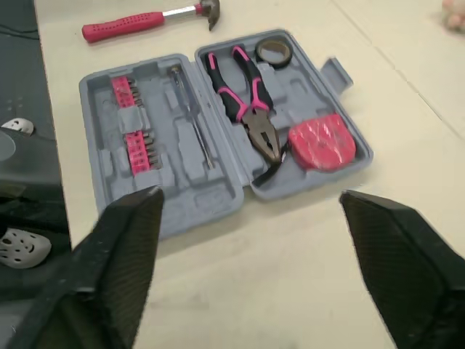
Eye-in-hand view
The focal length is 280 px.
To reach the tape roll, does the case located at column 202, row 194 need to go left or right, judging by the image?
right

If the fingers spread to 50 centimeters, is the case located at column 202, row 194 too wide for them?
nope

How far should the tape roll located at column 273, row 51 move left/right, up/down and forward/back, in the camera's frame, to reach where the pliers located at column 262, row 132 is? In centimetres, please.
1.9 centimeters left, 10.5 centimeters down and 5.7 centimeters back

